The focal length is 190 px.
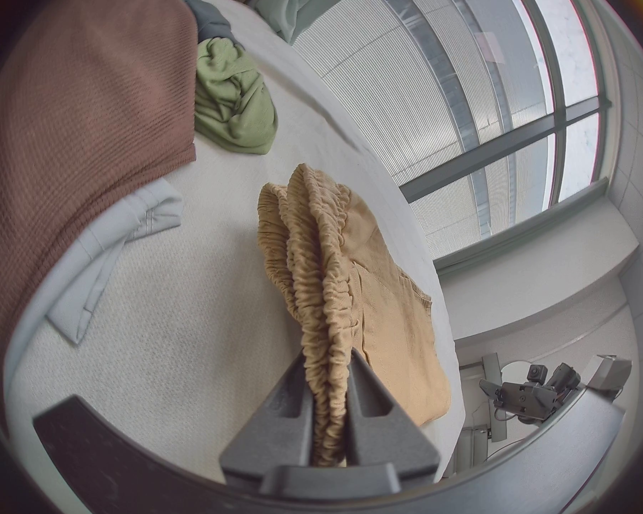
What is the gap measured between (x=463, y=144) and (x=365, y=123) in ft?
2.478

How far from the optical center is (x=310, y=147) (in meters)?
0.242

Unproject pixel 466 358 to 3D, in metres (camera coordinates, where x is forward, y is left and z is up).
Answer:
(1.716, -1.753, -1.252)

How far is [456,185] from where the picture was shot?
117.3 cm

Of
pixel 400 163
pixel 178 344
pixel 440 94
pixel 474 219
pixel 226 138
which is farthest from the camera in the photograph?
pixel 474 219

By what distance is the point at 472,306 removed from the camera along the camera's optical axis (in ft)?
4.957

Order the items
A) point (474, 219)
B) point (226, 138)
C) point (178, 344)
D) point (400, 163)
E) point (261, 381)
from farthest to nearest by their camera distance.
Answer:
point (474, 219) > point (400, 163) > point (226, 138) > point (261, 381) > point (178, 344)

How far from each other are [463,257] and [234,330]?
217.3cm

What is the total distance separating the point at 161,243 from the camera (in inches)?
2.97

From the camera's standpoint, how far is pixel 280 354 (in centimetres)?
10.8

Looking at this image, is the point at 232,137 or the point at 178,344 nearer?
the point at 178,344

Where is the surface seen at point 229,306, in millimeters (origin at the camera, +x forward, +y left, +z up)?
(95, 51, -28)

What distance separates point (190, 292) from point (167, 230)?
1.37 inches

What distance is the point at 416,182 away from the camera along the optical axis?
4.132ft

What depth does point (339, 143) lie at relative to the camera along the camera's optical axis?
0.367m

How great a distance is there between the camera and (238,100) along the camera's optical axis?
11.3 centimetres

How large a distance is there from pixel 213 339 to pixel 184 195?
0.083 m

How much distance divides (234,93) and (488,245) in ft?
7.319

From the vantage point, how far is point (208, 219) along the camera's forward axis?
101 mm

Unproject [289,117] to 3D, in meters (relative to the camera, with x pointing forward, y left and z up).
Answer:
(0.228, 0.048, 0.203)

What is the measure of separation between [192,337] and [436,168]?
1.604 m

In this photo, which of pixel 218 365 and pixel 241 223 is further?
pixel 241 223

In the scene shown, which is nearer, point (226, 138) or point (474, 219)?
point (226, 138)
